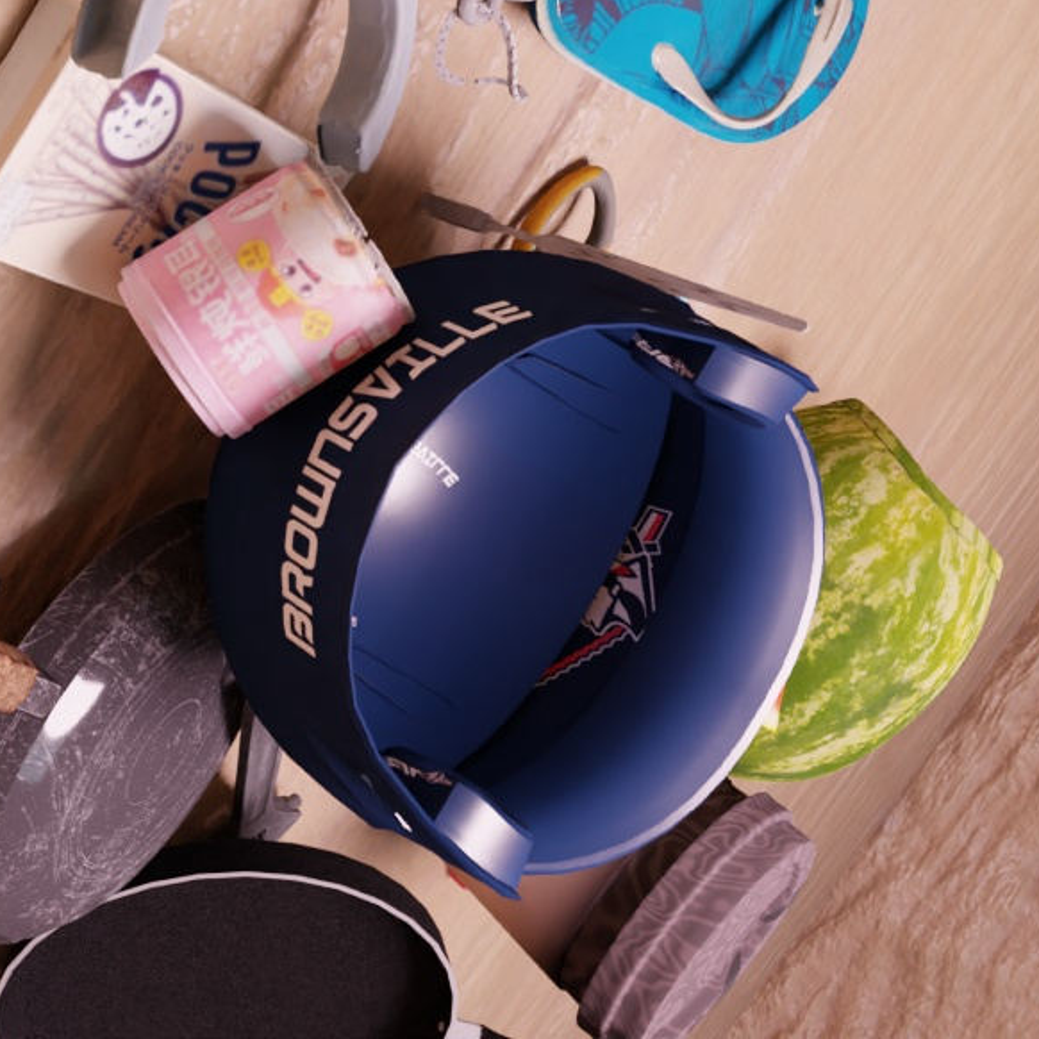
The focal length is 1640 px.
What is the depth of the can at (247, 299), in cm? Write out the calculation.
Opposite edges: (158, 361), (365, 229)
True size ≈ 8.1 cm
Size in pixels = √((365 − 158)² + (361 − 229)²) = 246 px
Distance = focal length × true size ÷ size in pixels = 1640 × 8.1 ÷ 246 = 54.0 cm
